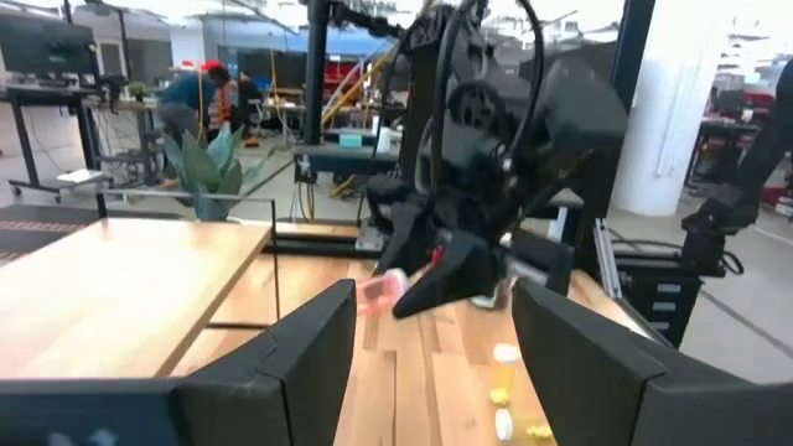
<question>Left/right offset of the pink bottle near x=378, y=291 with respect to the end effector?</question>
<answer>Left 2.4 cm</answer>
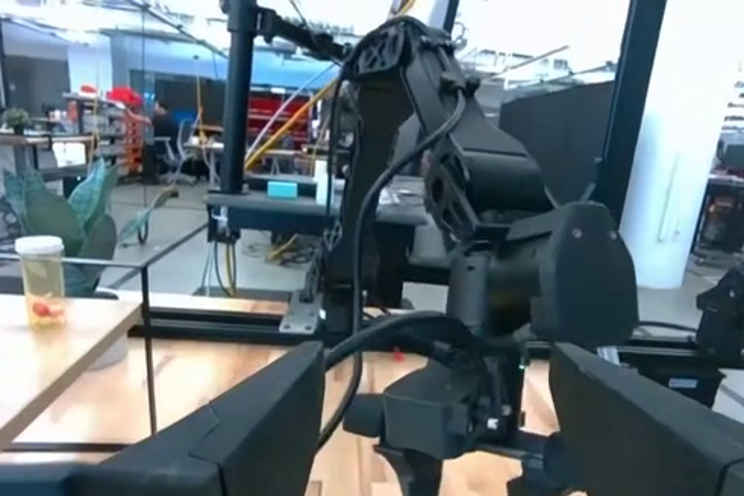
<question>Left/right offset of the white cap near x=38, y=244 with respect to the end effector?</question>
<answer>Left 25.6 cm</answer>
